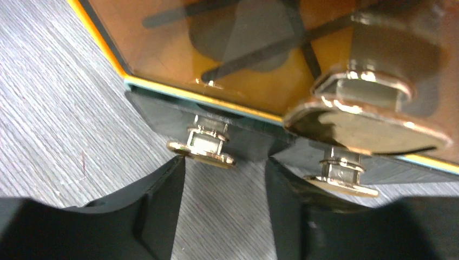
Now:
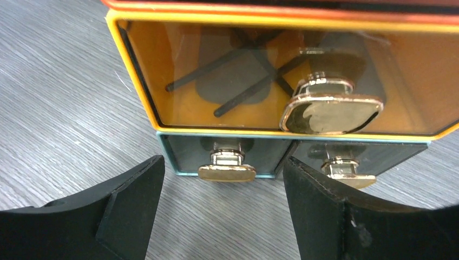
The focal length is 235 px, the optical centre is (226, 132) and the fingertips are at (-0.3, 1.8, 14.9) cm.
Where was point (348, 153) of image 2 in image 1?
[356, 156]
